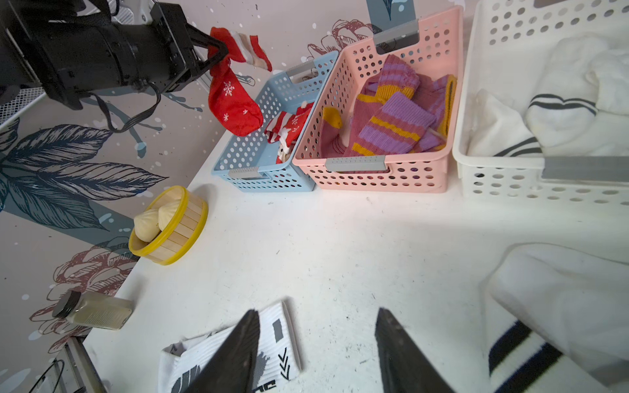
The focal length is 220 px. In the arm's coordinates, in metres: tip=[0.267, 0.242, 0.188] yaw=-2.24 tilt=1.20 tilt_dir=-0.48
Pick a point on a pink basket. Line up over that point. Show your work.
Pink basket: pixel (418, 171)
Spot straight below the gripper: (395, 361)
Offset right in the image ≈ 0.073 m
Offset up in the image ≈ 0.165 m
Image right, in the arm's axes = (cos(yaw), sin(yaw)) = (cos(-2.24), sin(-2.24)) = (-0.620, -0.784)
Image up, in the arm's axes = (-sin(yaw), cos(yaw)) = (0.784, -0.620)
Move = offset right × image right + offset up × image up = 0.073 × (-0.620, -0.784) + 0.165 × (0.784, -0.620) = (0.084, -0.160) m
New position = tip + move = (0.267, 0.242) + (0.084, -0.160) = (0.351, 0.082) m
Length of the move = √(0.084² + (-0.160)²) = 0.181 m
Lined up before the move (within 0.02 m)? 0.181 ≥ 0.02, so no
